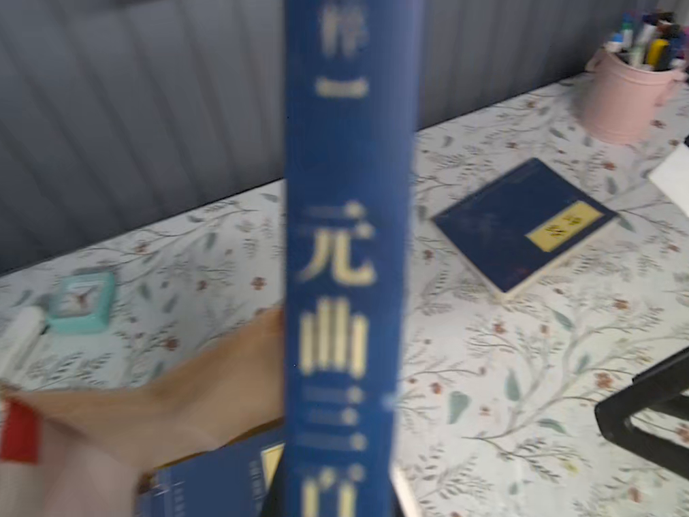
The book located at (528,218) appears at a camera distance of 577 mm.
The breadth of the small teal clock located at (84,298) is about 72 mm.
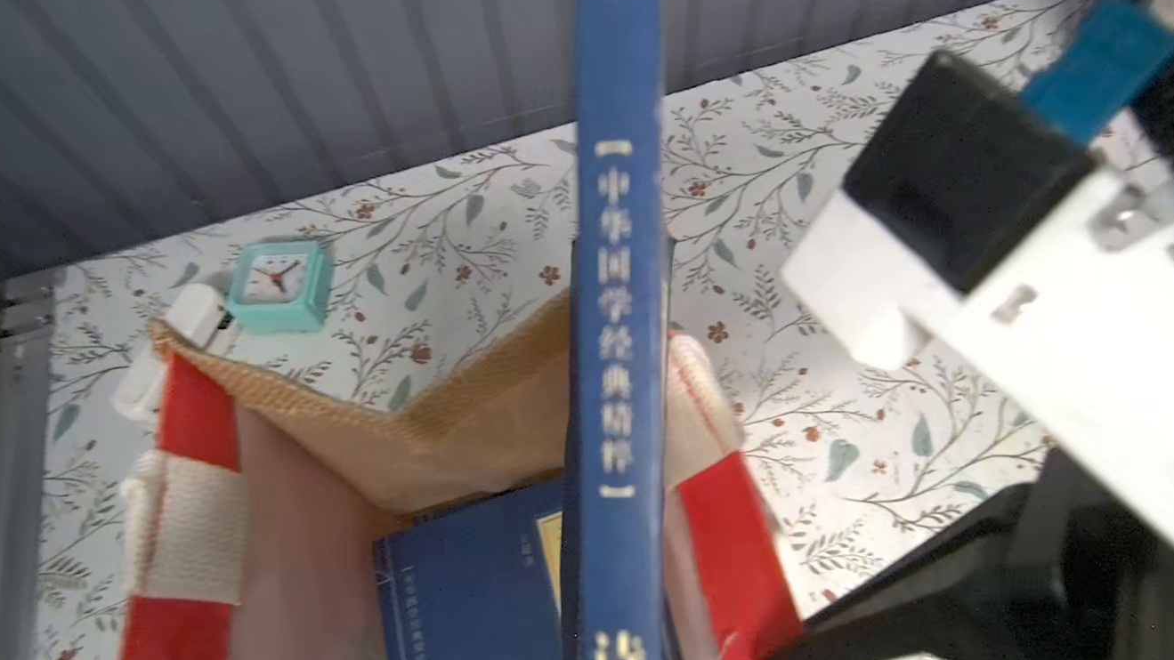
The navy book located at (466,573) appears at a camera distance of 285 mm.
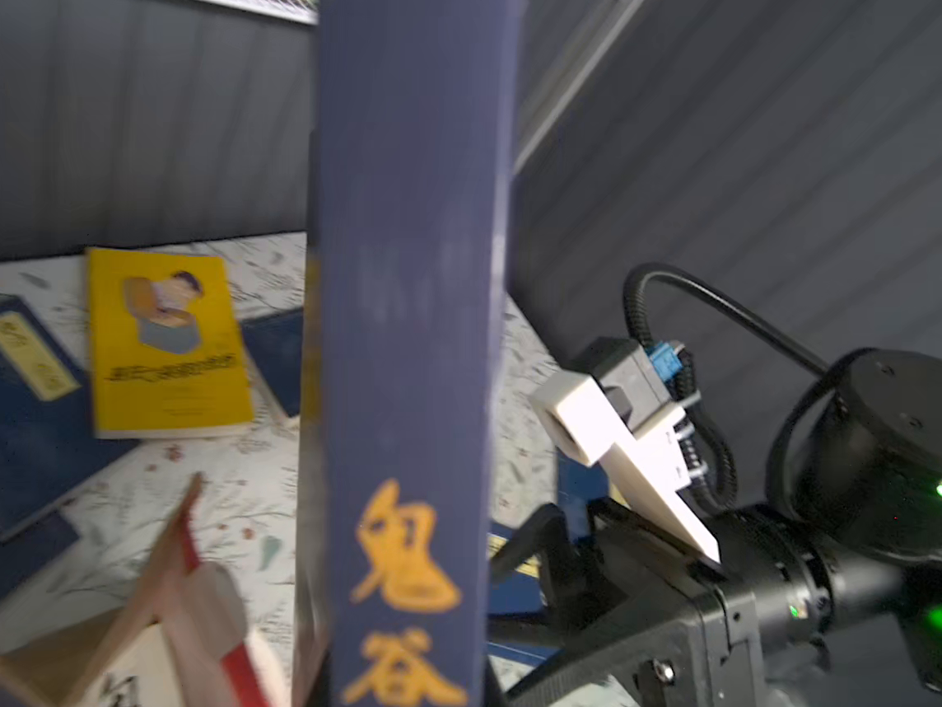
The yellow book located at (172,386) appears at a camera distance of 548 mm.
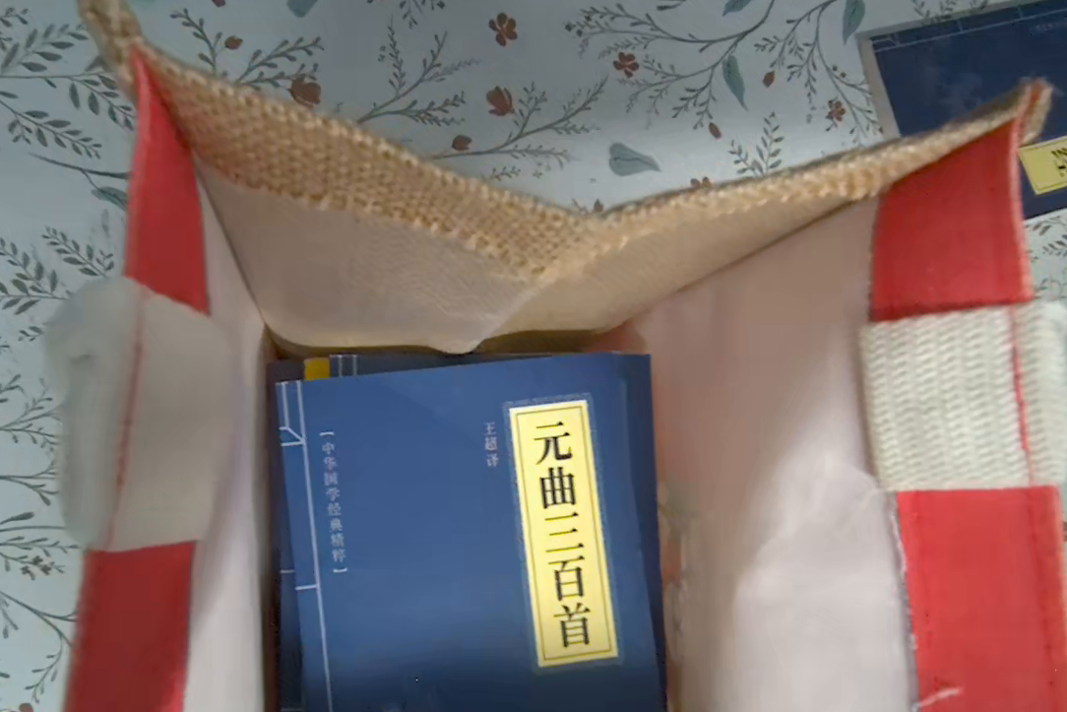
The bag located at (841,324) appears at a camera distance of 161 mm.
